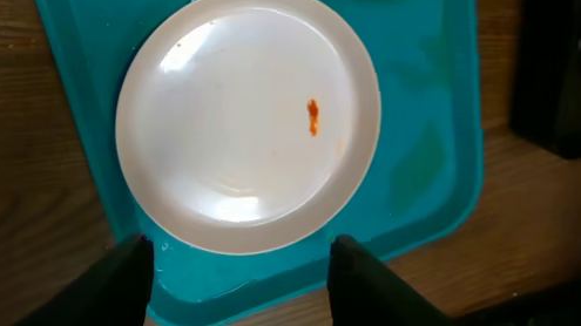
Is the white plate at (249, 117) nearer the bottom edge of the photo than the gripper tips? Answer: No
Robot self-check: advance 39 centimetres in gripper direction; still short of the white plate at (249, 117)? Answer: No
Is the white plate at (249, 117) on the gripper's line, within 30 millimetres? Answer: No
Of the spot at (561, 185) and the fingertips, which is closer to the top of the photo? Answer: The spot at (561, 185)
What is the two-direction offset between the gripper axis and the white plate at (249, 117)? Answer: 0.7 centimetres right; 4.8 centimetres down
